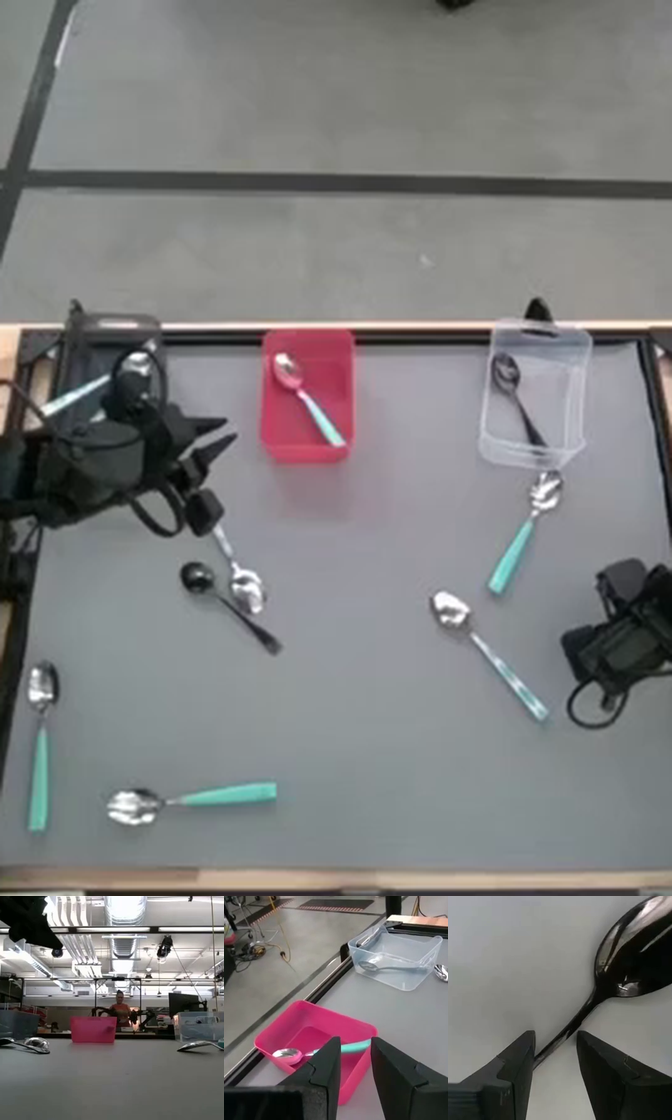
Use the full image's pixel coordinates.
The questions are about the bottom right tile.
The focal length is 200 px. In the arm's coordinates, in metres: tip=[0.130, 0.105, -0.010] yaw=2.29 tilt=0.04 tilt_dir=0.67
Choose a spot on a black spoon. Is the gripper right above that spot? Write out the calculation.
Black spoon: at (659, 945)
Where the gripper would land: (560, 1039)
Gap right in the picture ≈ 0.038 m
Gap up in the picture ≈ 0.050 m
Picture right, in the arm's axes = (cos(yaw), sin(yaw)) = (cos(2.29), sin(2.29)) = (-0.659, 0.752)
Picture up, in the arm's axes = (-sin(yaw), cos(yaw)) = (-0.752, -0.659)
Move = gap right · picture right + gap up · picture up = 0.038 · (-0.659, 0.752) + 0.050 · (-0.752, -0.659) = (-0.063, -0.004) m
Goal = tip + move = (0.130, 0.105) + (-0.063, -0.004) = (0.067, 0.101) m
Length of the move = √((-0.063)² + (-0.004)²) = 0.063 m
Lined up (within 0.02 m)? 0.063 ≥ 0.02, so no
